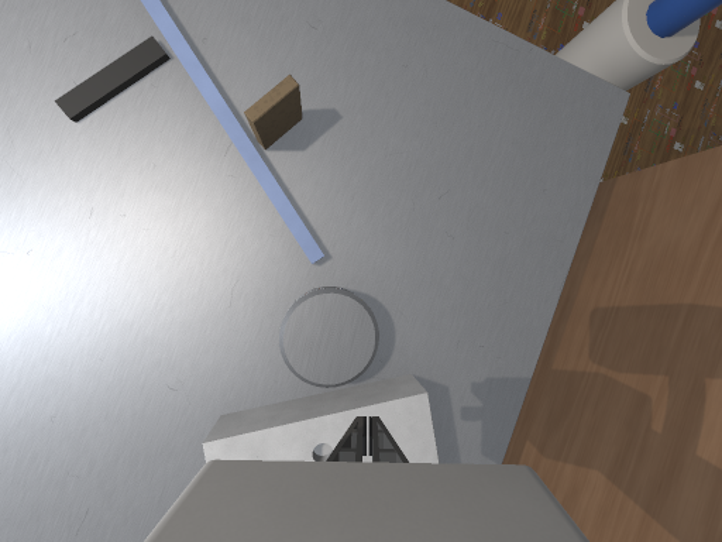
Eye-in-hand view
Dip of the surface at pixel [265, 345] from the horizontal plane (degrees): 0
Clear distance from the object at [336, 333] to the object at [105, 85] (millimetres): 234
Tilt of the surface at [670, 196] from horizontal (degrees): 90
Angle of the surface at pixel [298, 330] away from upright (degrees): 90
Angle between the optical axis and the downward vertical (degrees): 7
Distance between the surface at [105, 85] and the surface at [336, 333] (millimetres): 285
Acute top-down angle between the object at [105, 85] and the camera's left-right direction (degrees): 39
